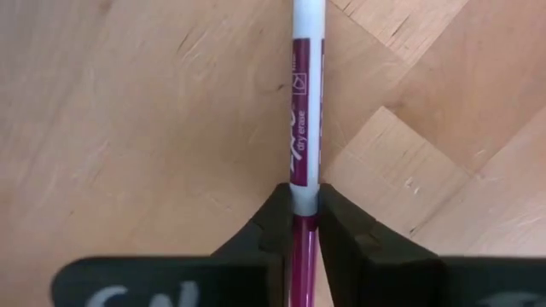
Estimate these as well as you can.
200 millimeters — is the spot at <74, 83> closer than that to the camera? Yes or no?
Yes

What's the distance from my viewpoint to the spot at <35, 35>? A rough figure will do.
Measured from the camera, the spot at <35, 35> is 91 millimeters away.

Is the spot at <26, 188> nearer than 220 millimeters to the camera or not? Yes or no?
Yes

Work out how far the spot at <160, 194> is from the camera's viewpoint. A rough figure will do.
The camera sees the spot at <160, 194> at a depth of 108 millimeters.

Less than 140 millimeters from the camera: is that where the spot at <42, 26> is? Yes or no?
Yes

